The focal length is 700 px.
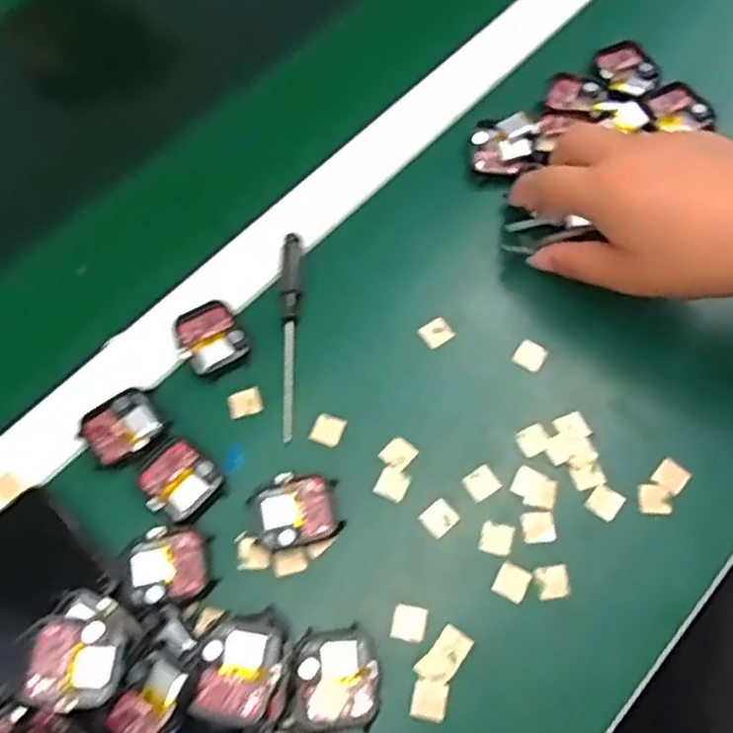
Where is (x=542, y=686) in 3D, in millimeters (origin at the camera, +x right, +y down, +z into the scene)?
(87, 157, 344)

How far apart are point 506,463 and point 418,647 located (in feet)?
0.35

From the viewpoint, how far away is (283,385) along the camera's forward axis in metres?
0.41

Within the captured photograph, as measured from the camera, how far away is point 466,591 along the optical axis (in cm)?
35.9

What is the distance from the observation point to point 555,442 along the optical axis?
0.39 meters

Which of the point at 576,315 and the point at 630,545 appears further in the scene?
the point at 576,315

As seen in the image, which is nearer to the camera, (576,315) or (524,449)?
(524,449)

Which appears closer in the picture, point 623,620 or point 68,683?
point 68,683

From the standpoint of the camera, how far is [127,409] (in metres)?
0.40

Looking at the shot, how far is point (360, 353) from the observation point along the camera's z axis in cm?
41.5

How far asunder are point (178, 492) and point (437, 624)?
15.3cm

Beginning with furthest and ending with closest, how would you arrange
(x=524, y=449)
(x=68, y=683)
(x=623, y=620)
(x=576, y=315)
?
(x=576, y=315), (x=524, y=449), (x=623, y=620), (x=68, y=683)

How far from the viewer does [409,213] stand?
0.46m

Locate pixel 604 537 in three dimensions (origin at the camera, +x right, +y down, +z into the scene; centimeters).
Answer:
(12.5, 9.0, 36.9)

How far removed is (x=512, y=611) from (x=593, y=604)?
0.04 m

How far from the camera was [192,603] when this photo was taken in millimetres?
354

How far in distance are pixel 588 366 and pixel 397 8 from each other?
397 millimetres

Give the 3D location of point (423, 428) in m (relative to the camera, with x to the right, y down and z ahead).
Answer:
(0.032, 0.035, 0.398)

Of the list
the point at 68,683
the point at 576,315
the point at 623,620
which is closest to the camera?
the point at 68,683

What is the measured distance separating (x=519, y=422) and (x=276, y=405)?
0.456ft

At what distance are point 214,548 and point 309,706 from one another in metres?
0.09

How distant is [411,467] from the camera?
389 mm

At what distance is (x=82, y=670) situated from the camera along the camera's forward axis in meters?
0.32
